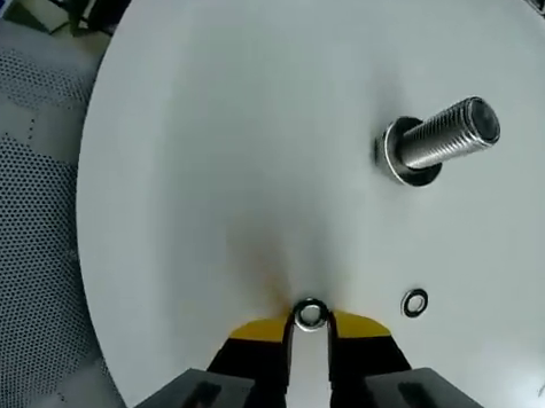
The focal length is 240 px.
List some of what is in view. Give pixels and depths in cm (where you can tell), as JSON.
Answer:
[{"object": "grey mesh chair", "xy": [12, 232]}, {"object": "threaded stud", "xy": [444, 138], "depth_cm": 7.2}, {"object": "small washer", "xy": [310, 313], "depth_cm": 12.1}, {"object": "white tabletop", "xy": [213, 139], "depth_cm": 12.5}]

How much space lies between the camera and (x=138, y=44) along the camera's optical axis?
128mm

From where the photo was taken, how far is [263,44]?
0.126 meters

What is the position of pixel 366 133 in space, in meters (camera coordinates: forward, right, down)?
(0.123, 0.052, -0.040)

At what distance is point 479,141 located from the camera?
5.8 centimetres

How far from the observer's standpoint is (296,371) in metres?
0.121

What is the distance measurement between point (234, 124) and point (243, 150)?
1.6 centimetres

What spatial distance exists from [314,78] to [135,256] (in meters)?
0.146

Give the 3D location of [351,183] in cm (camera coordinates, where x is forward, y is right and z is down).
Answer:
(12.3, 4.2, -1.1)

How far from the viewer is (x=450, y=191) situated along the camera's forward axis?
122 millimetres

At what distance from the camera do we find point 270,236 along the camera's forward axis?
0.123 meters

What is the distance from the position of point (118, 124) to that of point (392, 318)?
208 millimetres

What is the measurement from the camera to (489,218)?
12.1cm

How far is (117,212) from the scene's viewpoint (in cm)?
12.5

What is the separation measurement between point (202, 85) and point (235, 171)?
0.057m
